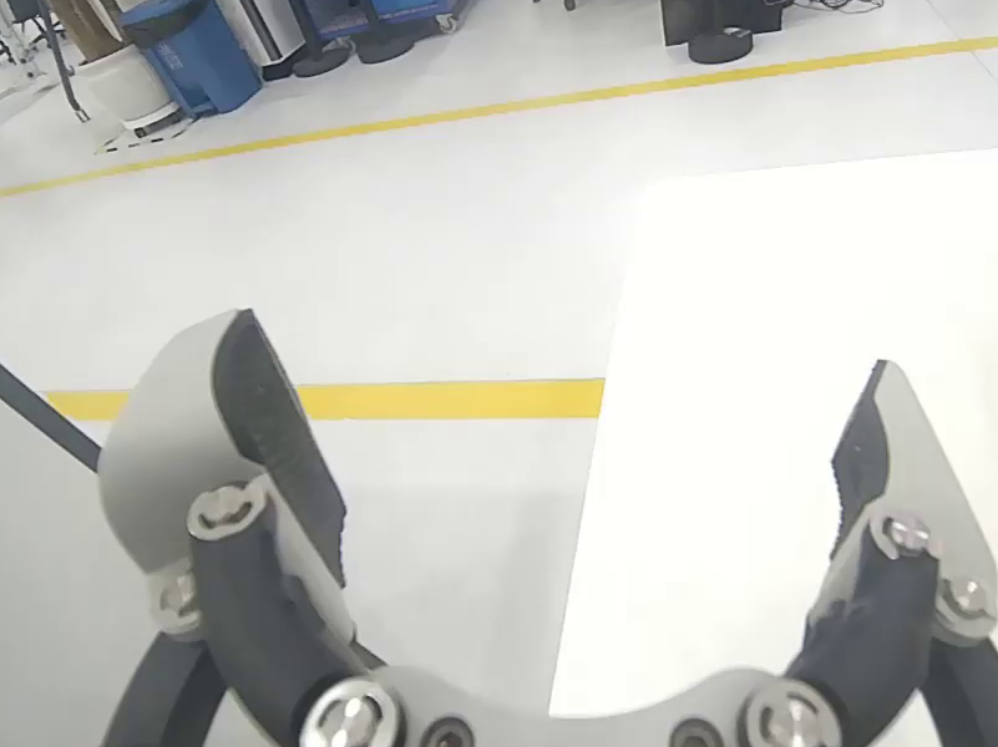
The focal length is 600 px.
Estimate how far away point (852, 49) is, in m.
2.115
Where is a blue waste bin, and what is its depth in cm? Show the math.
Location: (181, 29)
Edges: (157, 70), (233, 33)
Size in pixels = sqrt((233 - 157)^2 + (70 - 33)^2) = 85 px
True size ≈ 40.9 cm
Depth = focal length * true size / size in pixels = 600 * 40.9 / 85 = 288.7 cm
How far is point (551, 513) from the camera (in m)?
1.053
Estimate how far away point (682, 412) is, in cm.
39.7
